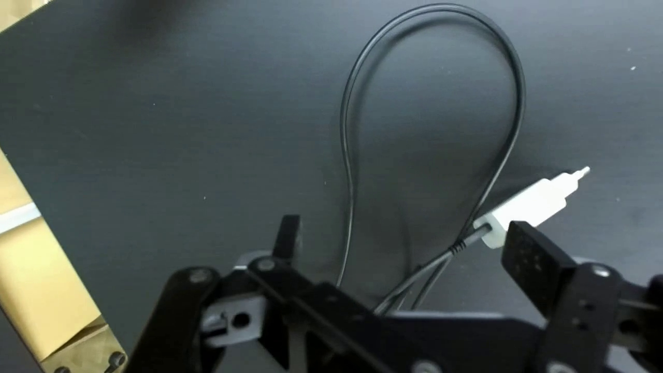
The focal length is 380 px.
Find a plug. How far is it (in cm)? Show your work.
Location: (537, 202)
Opposite edges: (525, 188), (546, 220)
Size in pixels = √((546 - 525)² + (220 - 188)²) = 38 px
Real size ≈ 2.9 cm
Distance = focal length × real size / size in pixels = 380 × 2.9 / 38 = 29.0 cm
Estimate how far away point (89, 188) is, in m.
0.40
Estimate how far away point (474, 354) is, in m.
0.08
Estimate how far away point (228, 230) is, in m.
0.39
